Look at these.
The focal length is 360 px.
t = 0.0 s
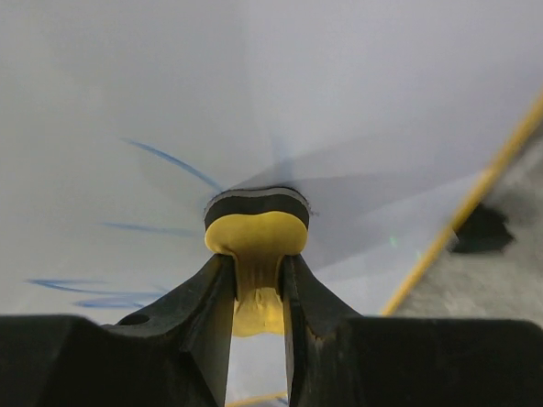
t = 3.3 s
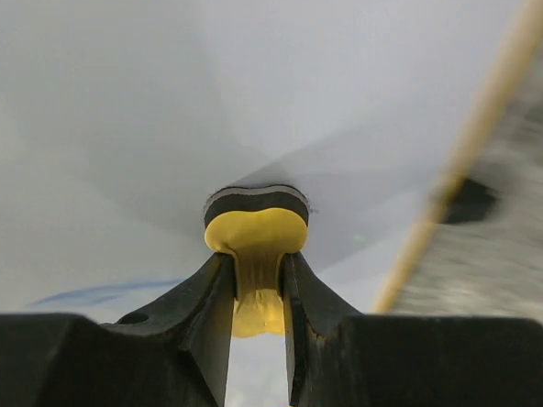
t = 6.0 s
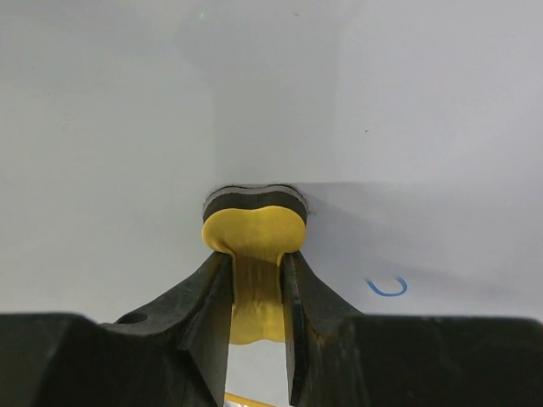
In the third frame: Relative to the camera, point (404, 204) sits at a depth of 14.3 centimetres.
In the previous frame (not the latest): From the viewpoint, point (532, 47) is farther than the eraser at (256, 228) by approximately 3.0 centimetres.
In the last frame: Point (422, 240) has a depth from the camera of 14.9 centimetres.
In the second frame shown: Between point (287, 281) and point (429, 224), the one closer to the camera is point (287, 281).
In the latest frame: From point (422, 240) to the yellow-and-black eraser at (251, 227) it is 7.6 centimetres.
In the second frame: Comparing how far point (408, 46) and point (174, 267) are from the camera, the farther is point (174, 267).
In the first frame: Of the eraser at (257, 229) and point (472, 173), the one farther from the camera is point (472, 173).
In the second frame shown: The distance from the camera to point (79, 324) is 3.6 centimetres.
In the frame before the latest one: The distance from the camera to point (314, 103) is 12.6 centimetres.
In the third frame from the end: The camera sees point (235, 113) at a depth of 12.0 centimetres.
